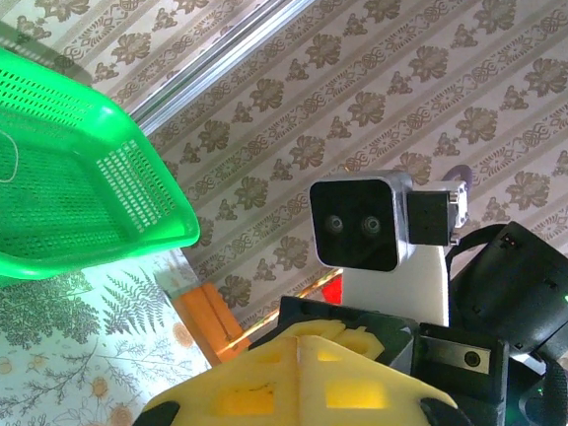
How far does the surface at [250, 172] sit from the surface at [124, 313] in inches? Number only.
14.5
From the camera's point of view, is the surface at [114, 341] more than 30 inches away? (yes/no)
no
For this image, determine the depth of the surface at [101, 103]. Measure in inches. Number only.
22.4
Could you figure out which of the surface at [271, 175] and the surface at [124, 313] is farther away?
surface at [271, 175]
Does the gap between the lens and the surface at [250, 172] exceed 20 inches? (yes/no)
yes
Estimate, in the real 3D scene, the distance from the surface at [101, 103] to the surface at [526, 254]. Measure in inches. Number only.
22.5
